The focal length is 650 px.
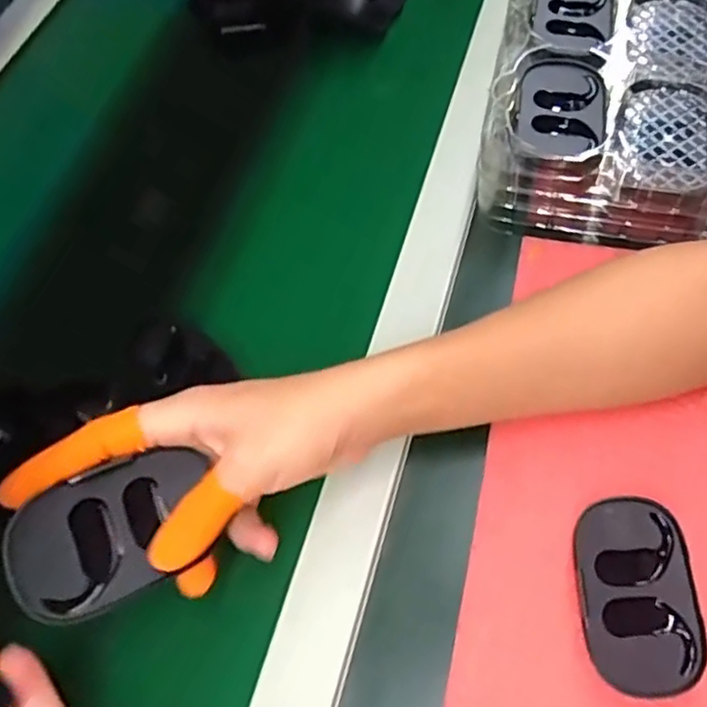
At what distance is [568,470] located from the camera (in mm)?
362

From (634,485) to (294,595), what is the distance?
8.70 inches

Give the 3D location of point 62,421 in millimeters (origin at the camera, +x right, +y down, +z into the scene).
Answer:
(-168, 36, 436)

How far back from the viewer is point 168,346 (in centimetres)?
44.1

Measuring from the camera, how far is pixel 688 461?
355 mm

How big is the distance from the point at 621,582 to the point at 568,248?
21.0 centimetres

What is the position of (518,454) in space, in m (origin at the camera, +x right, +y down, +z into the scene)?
(0.097, 0.055, 0.367)

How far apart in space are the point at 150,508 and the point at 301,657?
133 millimetres

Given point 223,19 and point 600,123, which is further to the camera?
point 223,19

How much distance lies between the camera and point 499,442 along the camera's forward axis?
14.56 inches

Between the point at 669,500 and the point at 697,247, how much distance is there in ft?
0.462

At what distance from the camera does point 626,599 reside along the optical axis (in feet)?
1.058

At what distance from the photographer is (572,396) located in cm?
34.9

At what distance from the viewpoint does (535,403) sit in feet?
1.153

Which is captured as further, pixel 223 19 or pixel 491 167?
pixel 223 19

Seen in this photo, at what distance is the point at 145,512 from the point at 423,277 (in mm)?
283

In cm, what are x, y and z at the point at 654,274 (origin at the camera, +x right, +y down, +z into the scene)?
(16.3, -4.3, 32.4)

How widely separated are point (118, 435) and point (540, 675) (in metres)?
0.232

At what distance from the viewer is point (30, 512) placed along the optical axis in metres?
0.322

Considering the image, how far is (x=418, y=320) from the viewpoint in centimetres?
54.1
